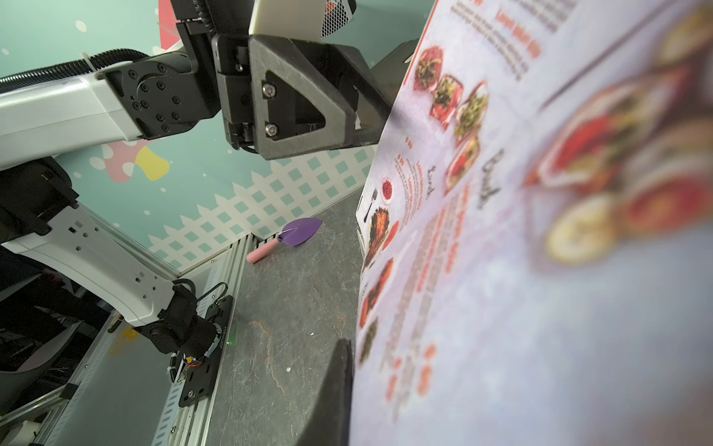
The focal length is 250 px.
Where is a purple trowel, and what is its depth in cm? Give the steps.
Position in the image: (298, 229)
Opposite edges: (247, 259), (319, 219)
Size in the image = √((319 − 247)² + (259 − 219)²) = 82 px
Actual size ≈ 21.4 cm
Distance from the camera = focal length × actual size / size in the image = 250 × 21.4 / 82 = 65.2 cm
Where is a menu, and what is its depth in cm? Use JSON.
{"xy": [536, 208], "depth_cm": 5.1}
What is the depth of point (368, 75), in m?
0.161
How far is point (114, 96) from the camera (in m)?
0.218
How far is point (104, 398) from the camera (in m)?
0.584
